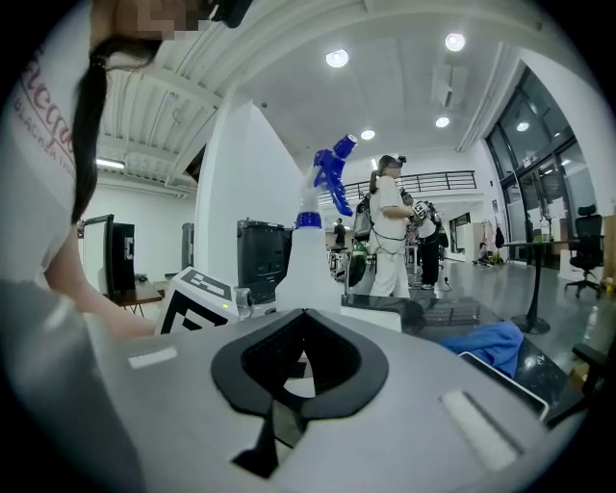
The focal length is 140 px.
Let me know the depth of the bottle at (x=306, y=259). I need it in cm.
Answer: Around 15.5 cm
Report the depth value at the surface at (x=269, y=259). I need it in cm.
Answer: Around 149.9 cm
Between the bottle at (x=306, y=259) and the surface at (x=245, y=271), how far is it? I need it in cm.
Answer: Around 130.8 cm
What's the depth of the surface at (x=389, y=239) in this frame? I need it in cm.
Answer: Around 100.6 cm
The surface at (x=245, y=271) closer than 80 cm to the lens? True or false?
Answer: False
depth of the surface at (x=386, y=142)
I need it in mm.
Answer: Around 5043 mm
